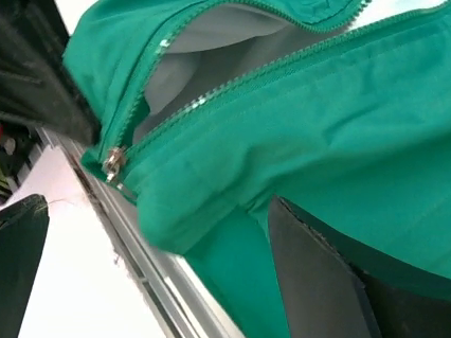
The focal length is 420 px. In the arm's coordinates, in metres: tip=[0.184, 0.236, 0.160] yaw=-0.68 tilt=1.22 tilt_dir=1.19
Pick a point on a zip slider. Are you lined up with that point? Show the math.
Zip slider: at (113, 160)
Spot straight below the gripper: (308, 225)
Gap right in the image ≈ -0.044 m
Gap up in the image ≈ 0.026 m
Image right, in the arm's axes = (cos(yaw), sin(yaw)) = (cos(-0.68), sin(-0.68)) = (0.778, -0.629)
Image up, in the arm's axes = (-sin(yaw), cos(yaw)) = (0.629, 0.778)
Move = gap right × image right + gap up × image up = -0.044 × (0.778, -0.629) + 0.026 × (0.629, 0.778) = (-0.018, 0.048) m
Goal = tip + move = (0.184, 0.236) + (-0.018, 0.048) = (0.166, 0.284) m
Length of the move = √((-0.018)² + 0.048²) = 0.051 m
Lined up (within 0.02 m)? 0.051 ≥ 0.02, so no
